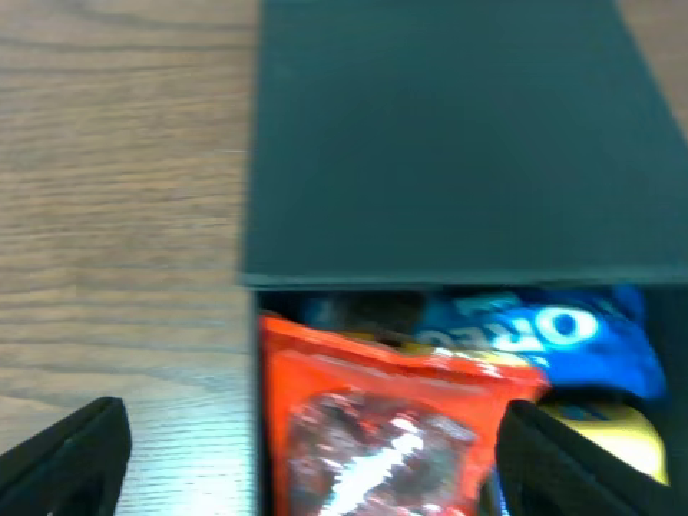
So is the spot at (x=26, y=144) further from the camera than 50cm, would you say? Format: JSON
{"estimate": false}
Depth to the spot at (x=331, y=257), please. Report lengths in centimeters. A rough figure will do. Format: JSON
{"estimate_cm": 19}
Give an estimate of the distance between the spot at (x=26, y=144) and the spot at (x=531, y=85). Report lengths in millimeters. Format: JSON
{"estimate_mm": 282}
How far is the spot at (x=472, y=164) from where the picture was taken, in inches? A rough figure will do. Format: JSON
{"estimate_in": 8}
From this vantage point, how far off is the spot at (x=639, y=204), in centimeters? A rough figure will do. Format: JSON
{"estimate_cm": 20}
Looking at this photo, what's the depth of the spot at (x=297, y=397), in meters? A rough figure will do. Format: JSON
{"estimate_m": 0.19}
